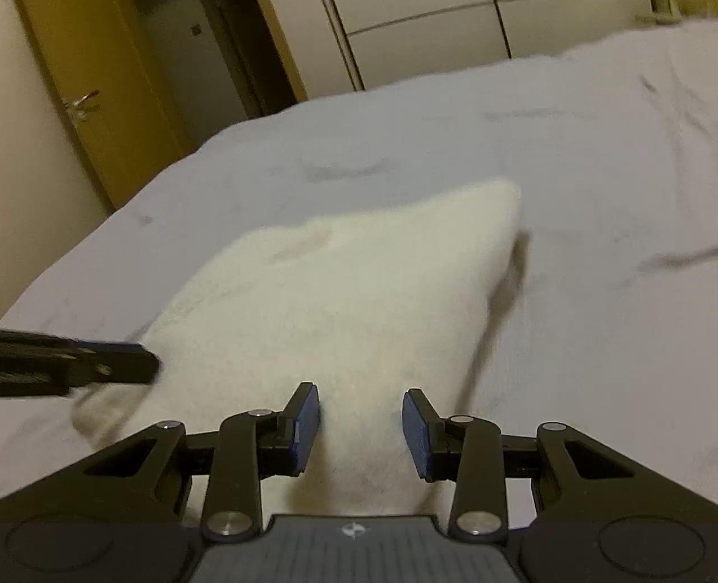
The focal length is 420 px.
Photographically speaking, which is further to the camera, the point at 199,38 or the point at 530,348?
the point at 199,38

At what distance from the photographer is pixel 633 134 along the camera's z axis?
1.609 ft

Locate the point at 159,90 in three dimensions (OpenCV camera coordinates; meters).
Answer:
(-1.133, -1.152, 2.020)

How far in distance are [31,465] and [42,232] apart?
1.730 meters

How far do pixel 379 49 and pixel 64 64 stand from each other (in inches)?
64.38

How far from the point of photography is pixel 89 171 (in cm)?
172.0

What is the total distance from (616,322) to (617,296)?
0.031 metres

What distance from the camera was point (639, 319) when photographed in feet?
0.817

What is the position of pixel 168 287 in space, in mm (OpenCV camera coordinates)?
(-231, -6, 477)

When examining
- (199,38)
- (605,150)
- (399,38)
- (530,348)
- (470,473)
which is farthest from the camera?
(199,38)

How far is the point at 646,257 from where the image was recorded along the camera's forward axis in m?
0.302

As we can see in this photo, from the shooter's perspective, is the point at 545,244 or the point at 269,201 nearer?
the point at 545,244

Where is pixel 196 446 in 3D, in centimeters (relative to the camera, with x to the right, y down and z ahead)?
(-3.7, 3.5, 8.6)

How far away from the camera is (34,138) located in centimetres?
141.5

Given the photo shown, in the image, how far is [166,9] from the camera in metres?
2.551

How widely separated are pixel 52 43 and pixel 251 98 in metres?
1.943

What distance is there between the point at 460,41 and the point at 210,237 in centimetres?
199.2

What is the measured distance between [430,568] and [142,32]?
2.714m

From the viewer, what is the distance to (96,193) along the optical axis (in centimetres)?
176.3

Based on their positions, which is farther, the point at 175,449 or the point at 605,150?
the point at 605,150

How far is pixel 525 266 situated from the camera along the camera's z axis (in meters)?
0.320

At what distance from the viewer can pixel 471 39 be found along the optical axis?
1.896 meters

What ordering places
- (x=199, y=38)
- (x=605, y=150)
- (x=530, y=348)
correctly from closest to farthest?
(x=530, y=348) → (x=605, y=150) → (x=199, y=38)
